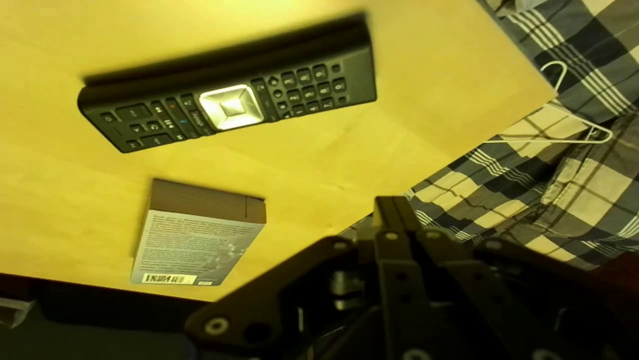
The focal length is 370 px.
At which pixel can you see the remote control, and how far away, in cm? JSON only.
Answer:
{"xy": [232, 107], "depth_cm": 23.2}

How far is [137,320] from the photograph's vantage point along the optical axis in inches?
78.97

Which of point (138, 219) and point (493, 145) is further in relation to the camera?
point (493, 145)

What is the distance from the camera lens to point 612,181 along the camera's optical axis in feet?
3.088

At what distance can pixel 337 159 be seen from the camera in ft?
1.077

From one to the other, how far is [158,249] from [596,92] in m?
1.014

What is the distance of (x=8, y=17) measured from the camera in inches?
7.91

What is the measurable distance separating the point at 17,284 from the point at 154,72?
231.3cm

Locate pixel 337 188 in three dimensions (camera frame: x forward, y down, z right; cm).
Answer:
(36.6, 0.7, 1.6)

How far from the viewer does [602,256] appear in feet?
4.230

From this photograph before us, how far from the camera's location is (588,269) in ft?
4.468

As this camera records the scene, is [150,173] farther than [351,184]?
No

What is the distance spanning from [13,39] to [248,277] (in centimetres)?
38.7

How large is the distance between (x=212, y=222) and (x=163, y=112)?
135 mm

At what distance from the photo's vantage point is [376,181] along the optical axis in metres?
0.363

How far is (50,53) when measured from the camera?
22.0 centimetres

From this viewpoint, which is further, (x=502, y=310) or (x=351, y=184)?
(x=351, y=184)

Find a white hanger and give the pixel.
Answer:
(564,141)

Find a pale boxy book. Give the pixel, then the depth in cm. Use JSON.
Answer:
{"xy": [197, 247], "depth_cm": 37.0}

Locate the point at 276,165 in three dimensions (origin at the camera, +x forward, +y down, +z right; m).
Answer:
(0.327, -0.014, -0.041)
